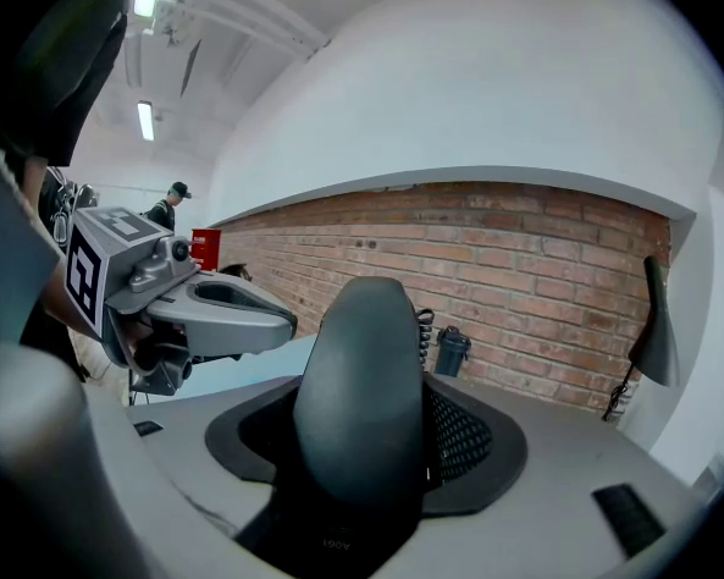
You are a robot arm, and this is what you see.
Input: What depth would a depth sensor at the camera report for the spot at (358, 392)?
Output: about 2.9 inches
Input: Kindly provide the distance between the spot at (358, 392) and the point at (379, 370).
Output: about 0.6 inches
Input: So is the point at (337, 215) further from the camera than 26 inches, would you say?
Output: yes
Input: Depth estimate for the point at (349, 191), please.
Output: about 28.8 inches
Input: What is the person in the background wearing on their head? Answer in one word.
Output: Cap
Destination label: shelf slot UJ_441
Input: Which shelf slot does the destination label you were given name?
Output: Shelf slot UJ_441
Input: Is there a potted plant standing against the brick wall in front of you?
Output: No, there is no potted plant against the brick wall.
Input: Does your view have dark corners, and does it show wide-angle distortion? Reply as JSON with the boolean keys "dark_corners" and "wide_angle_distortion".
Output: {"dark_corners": true, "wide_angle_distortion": true}
